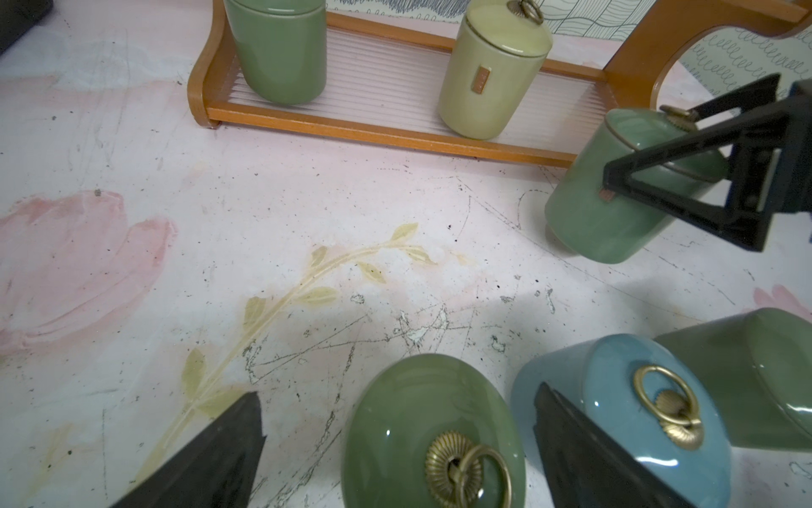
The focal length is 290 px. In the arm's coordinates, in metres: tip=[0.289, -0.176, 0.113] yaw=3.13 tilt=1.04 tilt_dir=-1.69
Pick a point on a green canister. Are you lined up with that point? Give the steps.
Green canister: at (421, 409)
Where the gripper would land if lowered vertically: (391, 412)
Error right in the image ≈ 0.012 m
Error up in the image ≈ 0.001 m
Image right, in the arm's axes = (cos(yaw), sin(yaw)) = (cos(3.13), sin(3.13)) = (-1.000, 0.012)
Image up, in the arm's axes = (-sin(yaw), cos(yaw)) = (-0.012, -1.000)
Move = error right × image right + error up × image up = 0.012 × (-1.000, 0.012) + 0.001 × (-0.012, -1.000) = (-0.012, -0.001) m
New position = tip + move = (0.289, -0.176) + (-0.012, -0.001) = (0.277, -0.177) m
Distance to move = √((-0.012)² + (-0.001)²) = 0.012 m
Lined up (within 0.02 m)? 0.012 < 0.02, so yes
